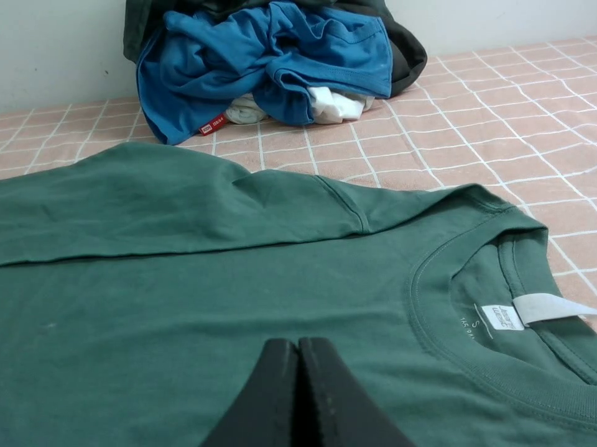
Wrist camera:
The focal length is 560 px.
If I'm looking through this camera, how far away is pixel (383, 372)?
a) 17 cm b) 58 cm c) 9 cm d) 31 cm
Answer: d) 31 cm
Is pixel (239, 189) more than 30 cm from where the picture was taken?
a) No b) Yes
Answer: b) Yes
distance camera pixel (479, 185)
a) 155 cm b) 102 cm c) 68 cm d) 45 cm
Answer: d) 45 cm
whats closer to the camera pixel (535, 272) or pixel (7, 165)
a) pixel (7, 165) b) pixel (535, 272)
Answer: b) pixel (535, 272)
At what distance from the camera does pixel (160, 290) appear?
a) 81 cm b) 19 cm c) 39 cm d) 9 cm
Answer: c) 39 cm
